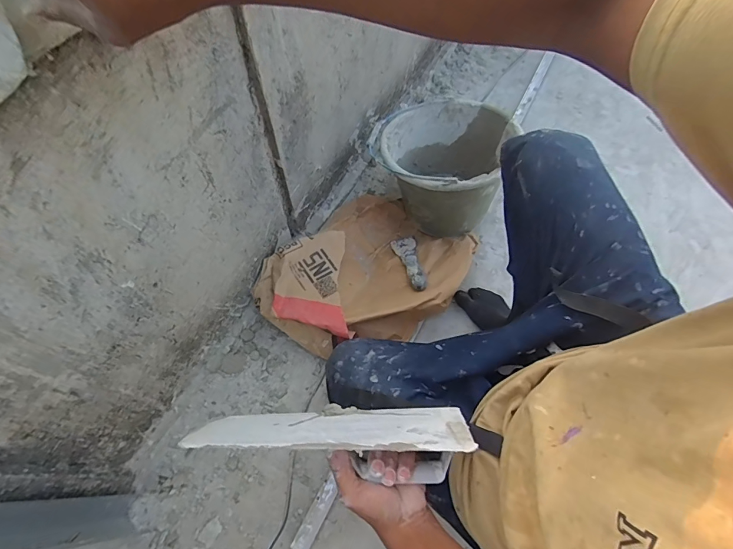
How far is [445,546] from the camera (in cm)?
38.9

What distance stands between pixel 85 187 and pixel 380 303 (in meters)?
0.51

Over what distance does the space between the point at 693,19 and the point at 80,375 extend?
2.211 ft

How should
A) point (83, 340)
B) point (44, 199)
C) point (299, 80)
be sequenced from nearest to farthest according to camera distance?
point (44, 199)
point (83, 340)
point (299, 80)

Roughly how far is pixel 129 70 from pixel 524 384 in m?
0.56

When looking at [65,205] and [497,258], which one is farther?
[497,258]

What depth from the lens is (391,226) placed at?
3.114 ft

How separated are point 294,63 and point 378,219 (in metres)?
0.41

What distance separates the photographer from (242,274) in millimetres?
759

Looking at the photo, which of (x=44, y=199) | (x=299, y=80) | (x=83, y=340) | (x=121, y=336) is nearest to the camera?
(x=44, y=199)

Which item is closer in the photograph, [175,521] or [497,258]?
[175,521]

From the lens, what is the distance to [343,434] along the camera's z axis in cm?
39.8

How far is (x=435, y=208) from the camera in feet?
2.68

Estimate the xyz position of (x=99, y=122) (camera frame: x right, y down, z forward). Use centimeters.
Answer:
(-26.9, -15.3, 38.8)

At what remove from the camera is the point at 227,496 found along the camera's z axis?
690 mm

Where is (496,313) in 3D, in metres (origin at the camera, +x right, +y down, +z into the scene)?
(0.281, 0.083, 0.832)

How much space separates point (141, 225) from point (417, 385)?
0.43m

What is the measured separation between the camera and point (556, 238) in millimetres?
515

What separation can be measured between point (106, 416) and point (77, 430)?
0.148 feet

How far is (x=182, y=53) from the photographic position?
1.436 feet

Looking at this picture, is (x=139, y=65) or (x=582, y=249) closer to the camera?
(x=139, y=65)

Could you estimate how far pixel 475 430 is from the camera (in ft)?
1.53

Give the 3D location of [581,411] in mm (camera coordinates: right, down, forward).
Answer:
(195, 124, 349)
